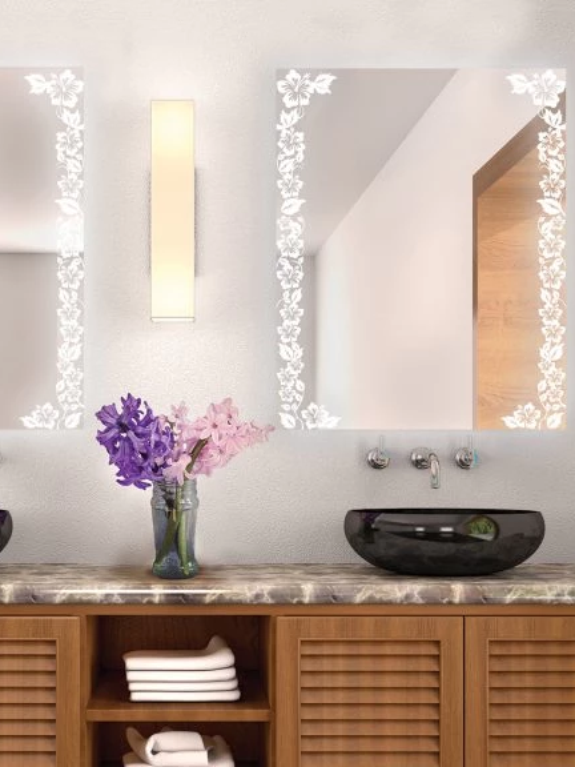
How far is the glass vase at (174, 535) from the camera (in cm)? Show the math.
Endpoints: (173, 482), (175, 579)
Real size ≈ 23.7 cm
Apparent size = √((175 - 173)² + (579 - 482)²) = 97 px
Focal length ≈ 930 px
Distance = focal length · real size / apparent size = 930 · 23.7 / 97 = 227.2 cm
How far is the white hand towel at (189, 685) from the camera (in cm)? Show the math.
Endpoints: (127, 687), (237, 685)
Real size ≈ 25.7 cm
Apparent size = √((237 - 127)² + (687 - 685)²) = 110 px
Distance = focal length · real size / apparent size = 930 · 25.7 / 110 = 217.3 cm
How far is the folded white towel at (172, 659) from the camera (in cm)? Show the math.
Endpoints: (125, 669), (231, 650)
Real size ≈ 25.4 cm
Apparent size = √((231 - 125)² + (669 - 650)²) = 108 px
Distance = focal length · real size / apparent size = 930 · 25.4 / 108 = 218.7 cm
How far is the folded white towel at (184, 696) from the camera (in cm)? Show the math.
Endpoints: (128, 698), (240, 696)
Real size ≈ 26.3 cm
Apparent size = √((240 - 128)² + (698 - 696)²) = 112 px
Distance = focal length · real size / apparent size = 930 · 26.3 / 112 = 218.4 cm
